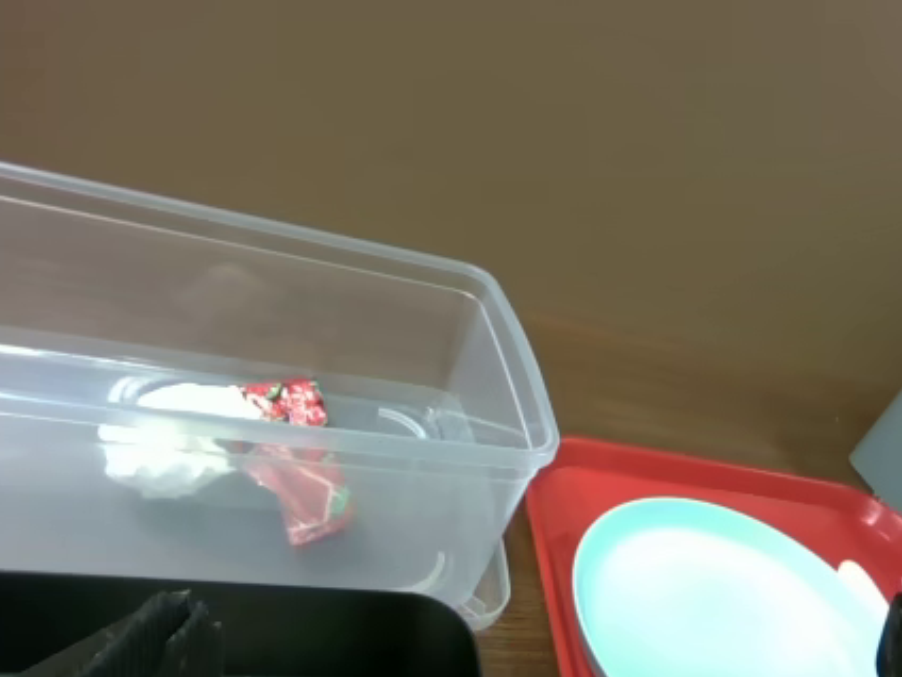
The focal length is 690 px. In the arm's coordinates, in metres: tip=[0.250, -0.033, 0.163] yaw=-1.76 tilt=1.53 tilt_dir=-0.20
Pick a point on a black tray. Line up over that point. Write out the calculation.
Black tray: at (366, 648)
Spot straight below the gripper: below the picture
Offset right in the picture: about -0.023 m
Offset up in the picture: about 0.118 m
Picture right, in the arm's axes = (cos(yaw), sin(yaw)) = (cos(-1.76), sin(-1.76)) = (-0.188, -0.982)
Picture up, in the arm's axes = (-sin(yaw), cos(yaw)) = (0.982, -0.188)
Move = offset right * picture right + offset up * picture up = -0.023 * (-0.188, -0.982) + 0.118 * (0.982, -0.188) = (0.120, 0.000) m
New position = tip + move = (0.250, -0.033) + (0.120, 0.000) = (0.370, -0.033) m
Length of the move = sqrt(0.120^2 + 0.000^2) = 0.120 m
Already lined up (within 0.02 m)? 0.120 >= 0.02, so no
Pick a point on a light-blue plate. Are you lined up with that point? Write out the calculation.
Light-blue plate: at (730, 635)
Spot straight below the gripper: below the picture
Offset right in the picture: about 0.155 m
Offset up in the picture: about 0.184 m
Picture right, in the arm's axes = (cos(yaw), sin(yaw)) = (cos(-1.76), sin(-1.76)) = (-0.188, -0.982)
Picture up, in the arm's axes = (-sin(yaw), cos(yaw)) = (0.982, -0.188)
Move = offset right * picture right + offset up * picture up = 0.155 * (-0.188, -0.982) + 0.184 * (0.982, -0.188) = (0.152, -0.187) m
New position = tip + move = (0.250, -0.033) + (0.152, -0.187) = (0.402, -0.220) m
Length of the move = sqrt(0.152^2 + (-0.187)^2) = 0.241 m
Lined up (within 0.02 m)? 0.241 >= 0.02, so no
